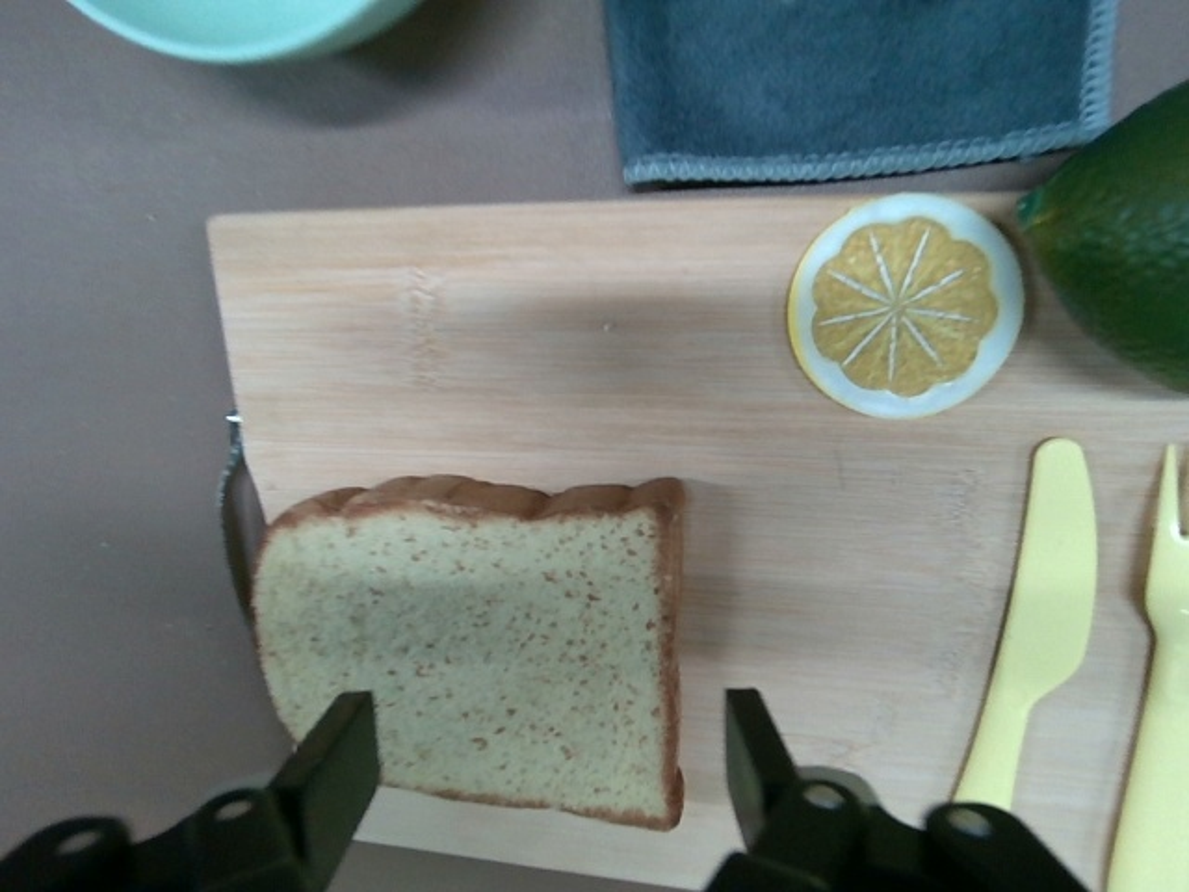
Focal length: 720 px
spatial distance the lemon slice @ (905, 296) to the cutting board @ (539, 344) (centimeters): 10
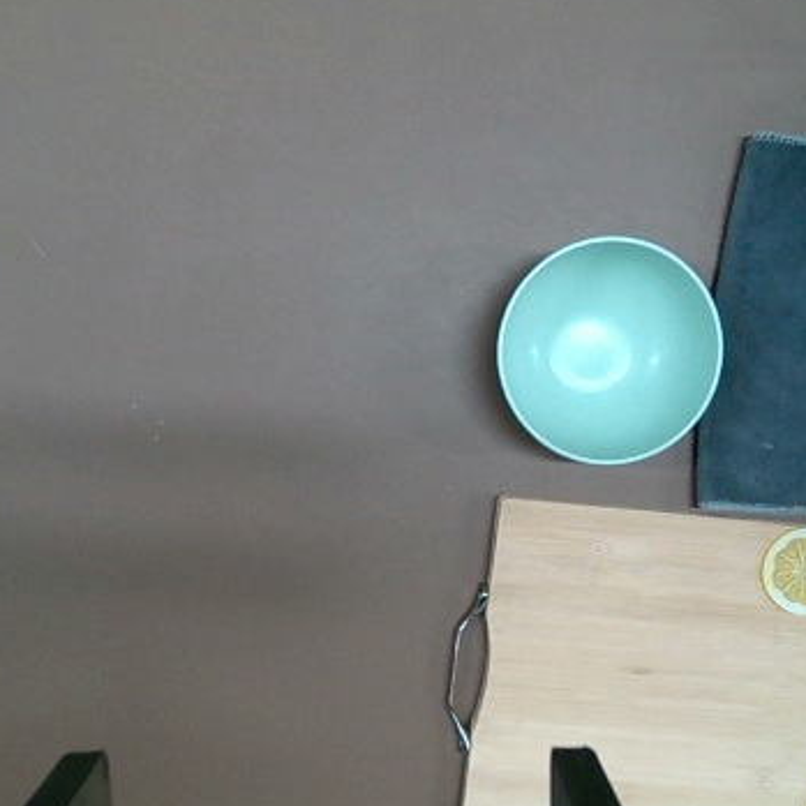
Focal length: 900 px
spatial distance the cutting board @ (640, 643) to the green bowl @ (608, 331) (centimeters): 21
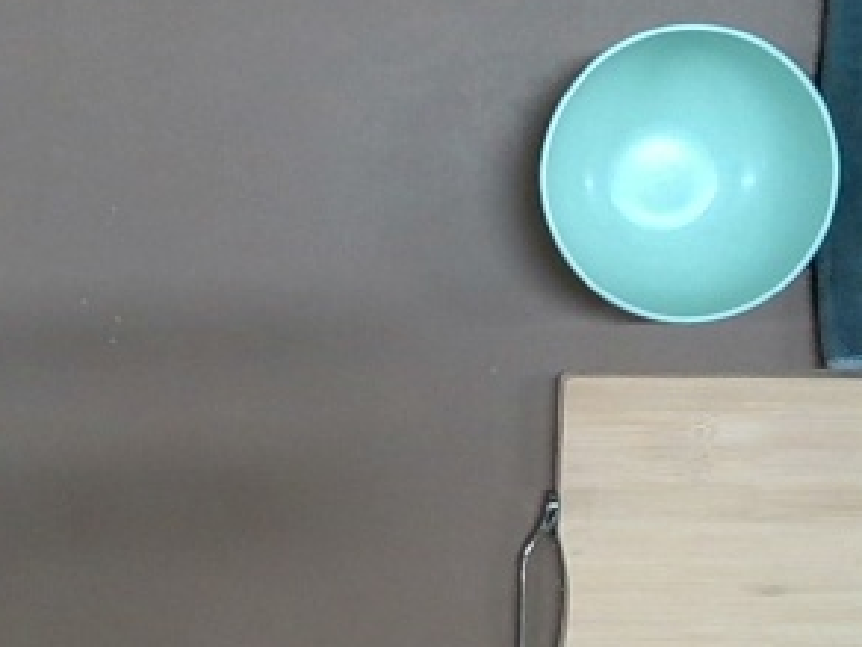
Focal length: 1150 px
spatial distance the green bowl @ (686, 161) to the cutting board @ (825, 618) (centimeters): 24
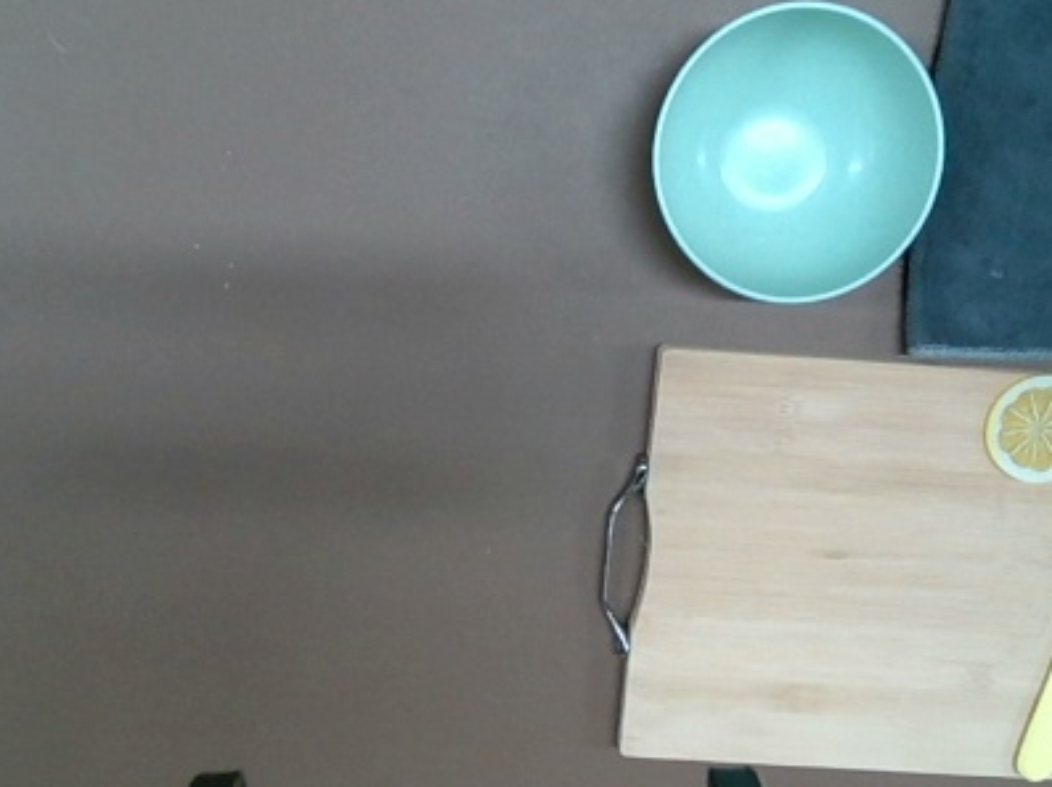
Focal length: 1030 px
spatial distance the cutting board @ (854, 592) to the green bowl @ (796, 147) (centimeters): 24
